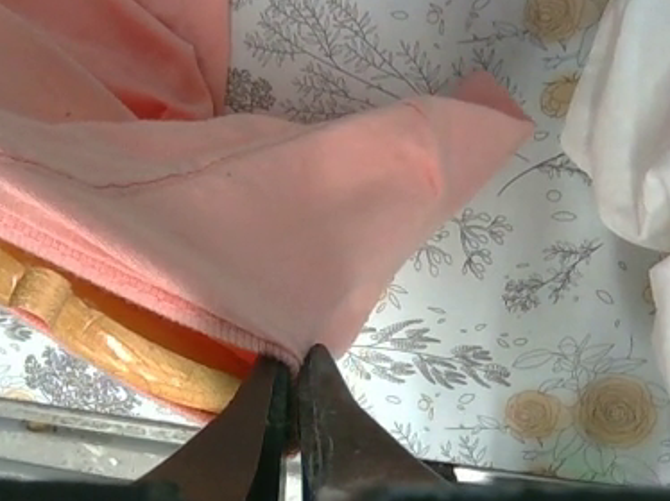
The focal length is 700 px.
The point at (201, 405) vs the point at (495, 385): is the first one nearer the camera?
A: No
B: Yes
Answer: B: Yes
Does the point at (613, 450) fall at a range of less than 0.8 m from the camera?
A: Yes
B: No
Answer: A: Yes
How far back from the lens is the point at (443, 315)?
A: 0.223 m
B: 0.634 m
C: 0.376 m
Answer: C: 0.376 m
Compare the point at (550, 206) with the point at (95, 453): which one is closer to the camera?
A: the point at (550, 206)
B: the point at (95, 453)
Answer: A: the point at (550, 206)
At what distance from the camera does the point at (527, 16) appear?
A: 0.344 m
B: 0.178 m
Answer: A: 0.344 m
